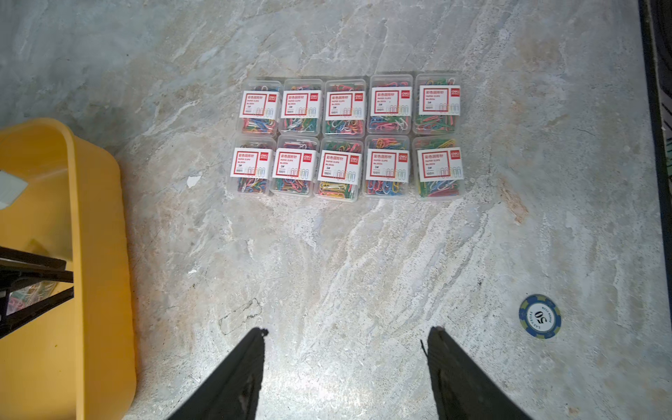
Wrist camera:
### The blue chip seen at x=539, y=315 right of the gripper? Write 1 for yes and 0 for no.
1

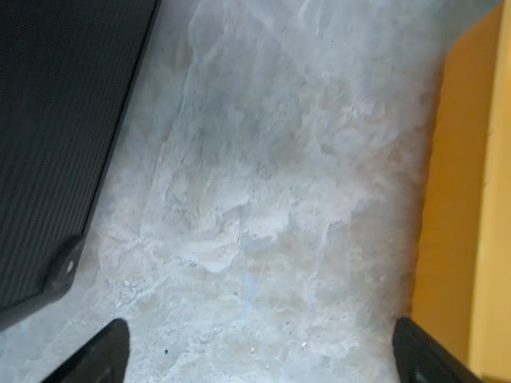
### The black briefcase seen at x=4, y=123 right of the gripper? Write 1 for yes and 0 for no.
0

